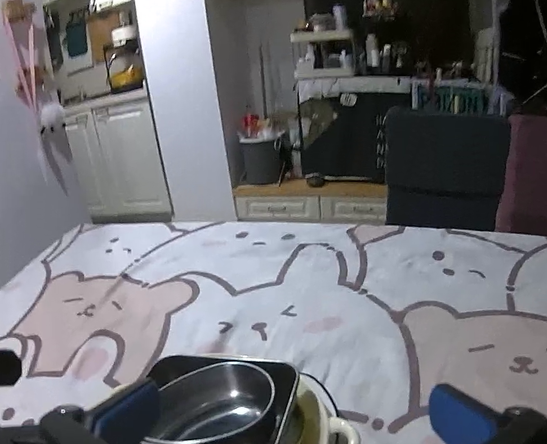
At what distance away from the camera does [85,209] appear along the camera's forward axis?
4.514ft

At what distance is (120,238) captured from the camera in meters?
0.823

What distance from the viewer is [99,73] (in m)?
2.798

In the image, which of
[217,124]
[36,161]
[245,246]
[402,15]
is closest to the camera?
[245,246]

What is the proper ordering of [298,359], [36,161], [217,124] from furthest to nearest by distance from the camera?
[217,124], [36,161], [298,359]

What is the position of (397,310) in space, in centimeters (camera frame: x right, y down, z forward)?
(15.9, 11.2, 51.1)

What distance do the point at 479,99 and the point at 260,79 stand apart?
4.315 feet

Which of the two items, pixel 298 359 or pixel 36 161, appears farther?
pixel 36 161

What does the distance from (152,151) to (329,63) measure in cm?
117.1

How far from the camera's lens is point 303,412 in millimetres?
316

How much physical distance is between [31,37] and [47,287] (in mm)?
837

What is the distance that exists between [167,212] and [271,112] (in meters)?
0.925

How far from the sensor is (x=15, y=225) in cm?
107.0

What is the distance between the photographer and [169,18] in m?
2.065

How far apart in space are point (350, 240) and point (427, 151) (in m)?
0.659

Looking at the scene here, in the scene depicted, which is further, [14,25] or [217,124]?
[217,124]

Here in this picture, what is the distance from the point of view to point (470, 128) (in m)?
1.114

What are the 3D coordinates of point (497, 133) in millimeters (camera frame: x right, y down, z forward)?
(646, -282, 1087)

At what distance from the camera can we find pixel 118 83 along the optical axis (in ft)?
7.777

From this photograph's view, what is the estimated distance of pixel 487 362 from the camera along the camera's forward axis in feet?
1.329

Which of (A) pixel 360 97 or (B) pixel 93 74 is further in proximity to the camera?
(B) pixel 93 74

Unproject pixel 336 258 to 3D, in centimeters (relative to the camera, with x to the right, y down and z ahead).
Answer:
(9.8, 5.5, 64.7)

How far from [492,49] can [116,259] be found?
191.5 centimetres
